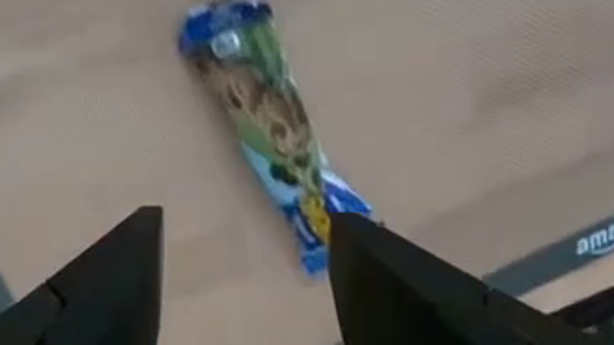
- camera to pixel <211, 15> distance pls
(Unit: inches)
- 9.6 in
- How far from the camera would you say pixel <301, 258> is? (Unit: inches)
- 13.0 in
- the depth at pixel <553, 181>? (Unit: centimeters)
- 36.7 cm
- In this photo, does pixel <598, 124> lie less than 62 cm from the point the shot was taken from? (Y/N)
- Y
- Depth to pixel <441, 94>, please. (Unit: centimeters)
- 31.5 cm
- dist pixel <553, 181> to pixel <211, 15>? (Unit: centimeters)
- 22.5 cm
